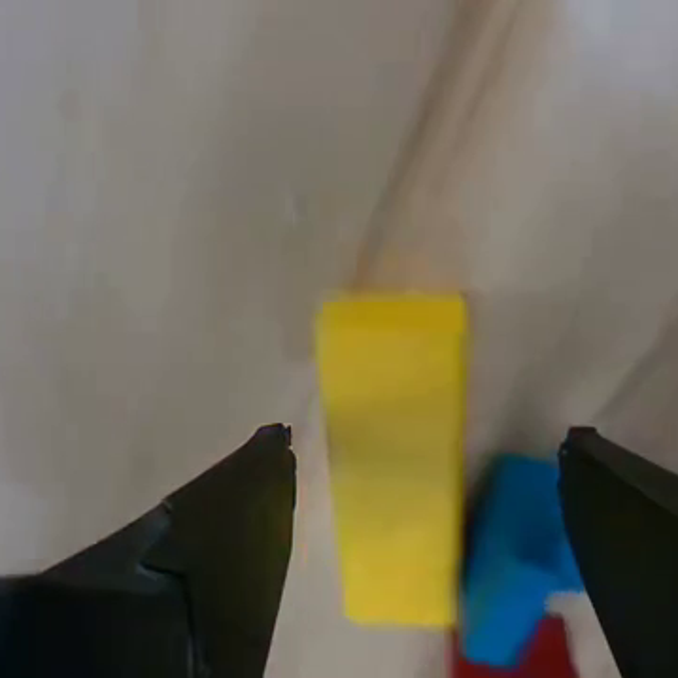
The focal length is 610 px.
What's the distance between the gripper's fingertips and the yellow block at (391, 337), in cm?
2.3
